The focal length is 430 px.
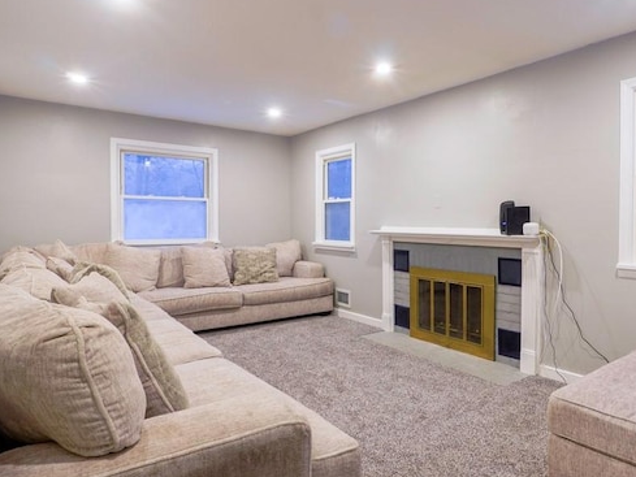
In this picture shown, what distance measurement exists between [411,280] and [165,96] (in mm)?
2997

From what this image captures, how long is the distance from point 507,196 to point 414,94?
4.52 feet

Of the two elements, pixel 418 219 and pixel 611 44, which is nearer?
pixel 611 44

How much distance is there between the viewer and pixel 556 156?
3065mm

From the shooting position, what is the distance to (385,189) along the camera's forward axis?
15.1 feet

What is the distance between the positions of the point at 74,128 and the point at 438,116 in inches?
147

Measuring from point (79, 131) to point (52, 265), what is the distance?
2318 mm

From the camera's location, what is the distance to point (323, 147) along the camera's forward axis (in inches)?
215

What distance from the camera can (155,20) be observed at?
2647mm

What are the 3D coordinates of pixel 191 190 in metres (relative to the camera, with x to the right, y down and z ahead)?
(-1.55, -0.60, 5.47)

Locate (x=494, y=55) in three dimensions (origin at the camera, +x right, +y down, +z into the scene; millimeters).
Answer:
(1300, -1347, 3053)

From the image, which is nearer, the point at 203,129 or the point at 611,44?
the point at 611,44

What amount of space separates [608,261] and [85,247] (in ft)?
15.1

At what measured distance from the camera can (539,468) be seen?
1956 mm

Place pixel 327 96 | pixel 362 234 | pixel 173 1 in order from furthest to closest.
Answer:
pixel 362 234
pixel 327 96
pixel 173 1

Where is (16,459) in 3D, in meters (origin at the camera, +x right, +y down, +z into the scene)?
(-0.65, 0.48, 1.00)

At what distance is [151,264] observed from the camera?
185 inches

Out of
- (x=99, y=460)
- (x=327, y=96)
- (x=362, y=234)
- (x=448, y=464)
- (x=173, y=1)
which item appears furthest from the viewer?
(x=362, y=234)

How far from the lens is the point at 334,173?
17.9ft

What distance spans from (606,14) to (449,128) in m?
1.58

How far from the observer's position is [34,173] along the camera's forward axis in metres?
4.49

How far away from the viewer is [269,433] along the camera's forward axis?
3.63 feet

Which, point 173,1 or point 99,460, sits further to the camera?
point 173,1
